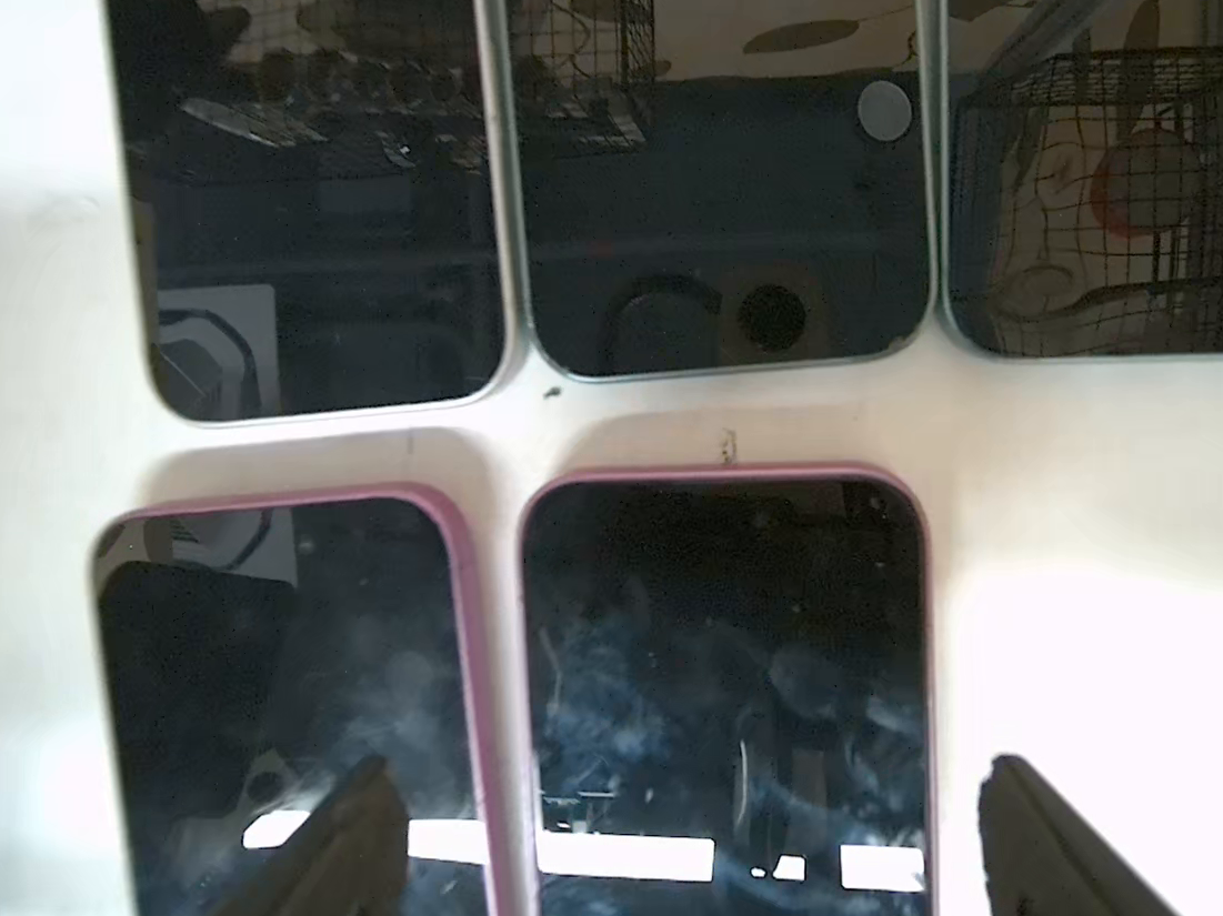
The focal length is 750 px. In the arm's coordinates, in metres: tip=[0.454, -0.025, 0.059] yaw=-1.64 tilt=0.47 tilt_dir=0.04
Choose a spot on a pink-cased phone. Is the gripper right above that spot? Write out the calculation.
Pink-cased phone: pixel (725, 648)
Going straight down, the gripper lands at: (697, 677)
Gap right in the picture ≈ 0.005 m
Gap up in the picture ≈ 0.005 m
Picture right, in the arm's axes = (cos(yaw), sin(yaw)) = (cos(-1.64), sin(-1.64)) = (-0.069, -0.998)
Picture up, in the arm's axes = (-sin(yaw), cos(yaw)) = (0.998, -0.069)
Move = gap right · picture right + gap up · picture up = 0.005 · (-0.069, -0.998) + 0.005 · (0.998, -0.069) = (0.005, -0.005) m
New position = tip + move = (0.454, -0.025) + (0.005, -0.005) = (0.459, -0.030) m
Distance to move = √(0.005² + (-0.005)²) = 0.007 m
Lined up (within 0.02 m)? 0.007 < 0.02, so yes
